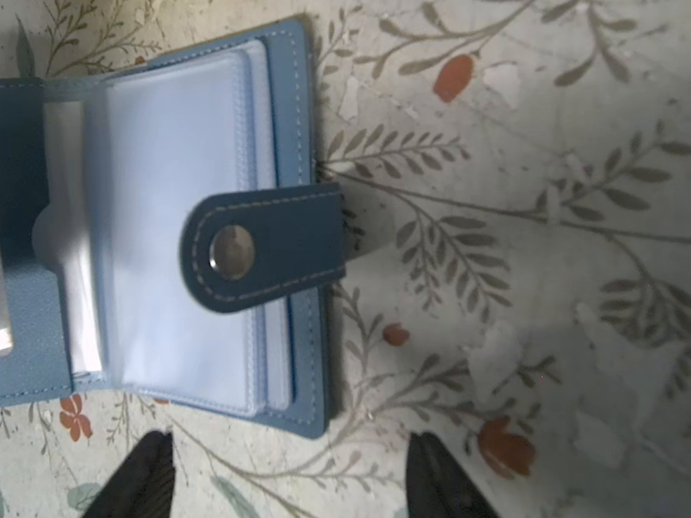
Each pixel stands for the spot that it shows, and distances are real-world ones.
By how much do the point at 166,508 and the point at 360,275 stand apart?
2.61 inches

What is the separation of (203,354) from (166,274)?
2.6cm

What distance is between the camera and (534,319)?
0.113 metres

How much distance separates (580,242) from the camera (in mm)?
107

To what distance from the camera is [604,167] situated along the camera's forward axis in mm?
103

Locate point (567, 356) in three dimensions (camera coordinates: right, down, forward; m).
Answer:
(0.047, 0.018, 0.111)

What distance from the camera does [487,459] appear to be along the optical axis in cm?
12.1

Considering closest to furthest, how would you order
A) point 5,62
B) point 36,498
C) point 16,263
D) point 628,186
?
1. point 628,186
2. point 16,263
3. point 5,62
4. point 36,498

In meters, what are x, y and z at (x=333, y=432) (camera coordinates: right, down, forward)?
(-0.004, 0.043, 0.137)

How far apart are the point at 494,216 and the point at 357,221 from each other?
0.110 feet

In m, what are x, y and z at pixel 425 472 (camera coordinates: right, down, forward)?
(0.014, 0.037, 0.098)

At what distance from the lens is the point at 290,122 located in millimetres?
123

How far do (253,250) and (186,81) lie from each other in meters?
0.068

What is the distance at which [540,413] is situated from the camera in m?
0.115

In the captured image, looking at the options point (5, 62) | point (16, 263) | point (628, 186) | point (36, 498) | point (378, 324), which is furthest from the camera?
point (36, 498)

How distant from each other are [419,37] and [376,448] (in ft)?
0.324

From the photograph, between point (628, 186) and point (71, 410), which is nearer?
point (628, 186)

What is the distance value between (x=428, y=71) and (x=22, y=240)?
13.7cm

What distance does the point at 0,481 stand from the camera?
8.14 inches

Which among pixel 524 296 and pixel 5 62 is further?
pixel 5 62

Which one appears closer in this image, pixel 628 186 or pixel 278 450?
pixel 628 186

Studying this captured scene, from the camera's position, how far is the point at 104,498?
0.077 m

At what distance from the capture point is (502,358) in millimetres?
117
